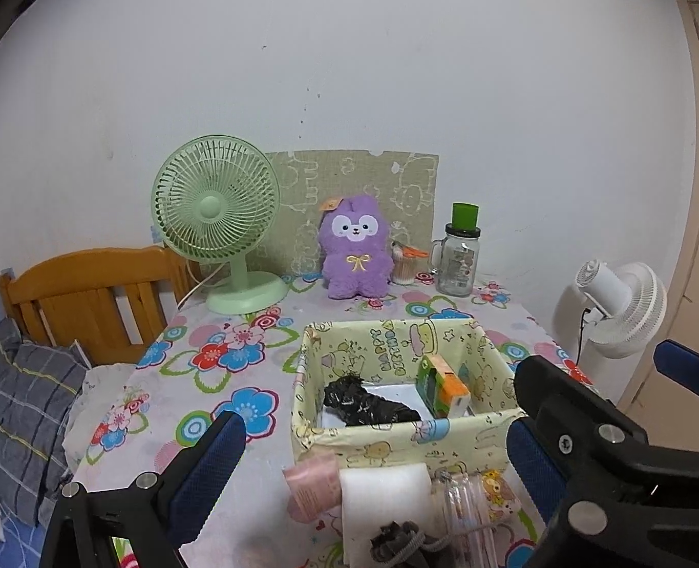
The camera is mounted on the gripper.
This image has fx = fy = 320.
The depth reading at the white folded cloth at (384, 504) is 18.8 cm.
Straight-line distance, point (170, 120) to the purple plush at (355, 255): 54.0 cm.
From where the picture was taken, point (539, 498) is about 6.2 cm away.
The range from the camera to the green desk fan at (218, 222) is 45.6 cm.
